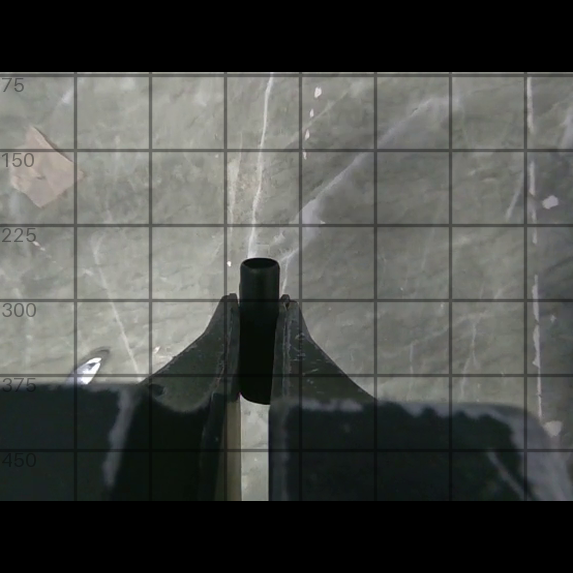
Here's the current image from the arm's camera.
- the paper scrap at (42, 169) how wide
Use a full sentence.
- A gripper closing on the paper scrap at (42, 169) needs an opening of about 1.3 inches.
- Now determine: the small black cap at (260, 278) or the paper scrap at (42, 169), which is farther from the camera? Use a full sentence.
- Between the small black cap at (260, 278) and the paper scrap at (42, 169), the more distant from the lens is the paper scrap.
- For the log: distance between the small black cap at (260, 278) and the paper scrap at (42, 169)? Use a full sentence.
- Between the small black cap at (260, 278) and the paper scrap at (42, 169), the distance is 6.5 inches.
